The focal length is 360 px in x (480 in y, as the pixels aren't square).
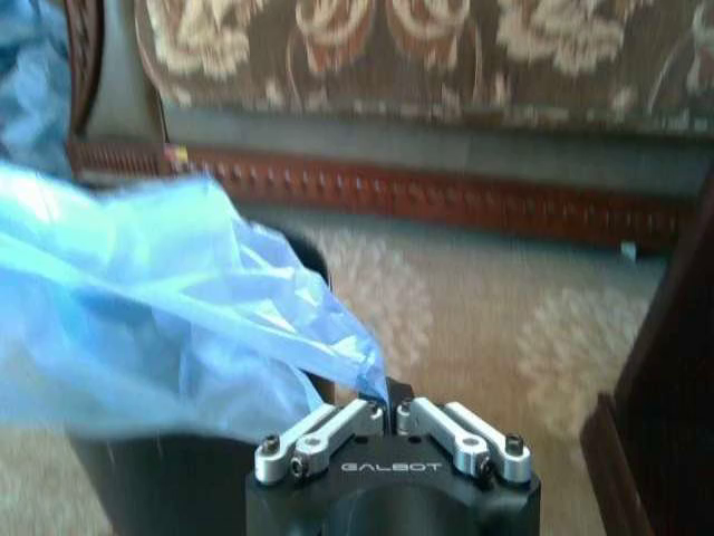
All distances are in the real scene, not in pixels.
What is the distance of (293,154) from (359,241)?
0.22m

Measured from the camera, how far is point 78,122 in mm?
840

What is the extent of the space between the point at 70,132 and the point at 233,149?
40.3 cm

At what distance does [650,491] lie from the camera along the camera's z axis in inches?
15.19

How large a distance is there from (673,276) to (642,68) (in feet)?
0.99

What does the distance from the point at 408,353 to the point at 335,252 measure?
0.29 metres

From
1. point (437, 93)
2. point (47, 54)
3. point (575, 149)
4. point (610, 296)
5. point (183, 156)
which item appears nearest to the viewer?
point (437, 93)

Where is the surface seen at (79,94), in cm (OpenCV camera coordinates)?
(-62.4, -30.1, 80.5)

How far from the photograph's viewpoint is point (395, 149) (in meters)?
0.75

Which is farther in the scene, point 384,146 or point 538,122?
point 384,146

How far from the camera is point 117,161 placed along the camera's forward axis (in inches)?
33.80

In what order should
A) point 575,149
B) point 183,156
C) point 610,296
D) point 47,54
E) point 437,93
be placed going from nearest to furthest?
1. point 437,93
2. point 575,149
3. point 610,296
4. point 183,156
5. point 47,54

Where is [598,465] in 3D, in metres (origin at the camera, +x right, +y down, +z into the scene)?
(0.309, 0.184, 0.469)

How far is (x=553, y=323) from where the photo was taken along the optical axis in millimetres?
695

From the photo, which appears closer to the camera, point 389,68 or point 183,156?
point 389,68

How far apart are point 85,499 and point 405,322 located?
516 millimetres

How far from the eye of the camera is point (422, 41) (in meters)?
0.59

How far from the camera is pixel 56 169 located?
3.270 feet

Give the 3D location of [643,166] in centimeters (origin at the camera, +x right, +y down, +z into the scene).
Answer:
(53.6, -15.4, 68.6)

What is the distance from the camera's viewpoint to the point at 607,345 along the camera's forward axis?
65.4cm

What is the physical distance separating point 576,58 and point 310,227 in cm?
61.4

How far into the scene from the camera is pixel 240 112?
773 mm

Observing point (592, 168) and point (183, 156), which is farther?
point (183, 156)
